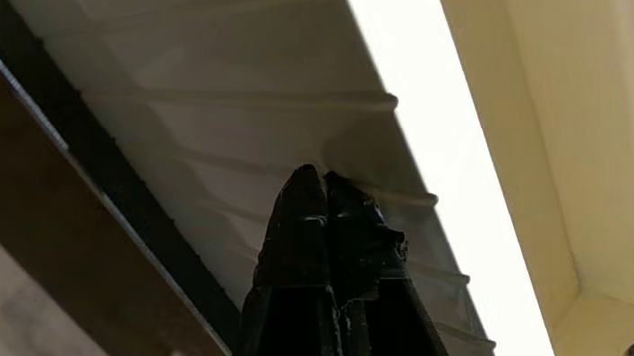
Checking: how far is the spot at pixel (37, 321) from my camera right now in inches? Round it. About 18 inches
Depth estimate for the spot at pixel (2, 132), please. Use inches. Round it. About 17 inches
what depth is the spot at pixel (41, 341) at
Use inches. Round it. About 18 inches
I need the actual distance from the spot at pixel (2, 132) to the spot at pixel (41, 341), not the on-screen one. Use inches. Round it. About 7 inches
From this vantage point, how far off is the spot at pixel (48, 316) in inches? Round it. About 18 inches
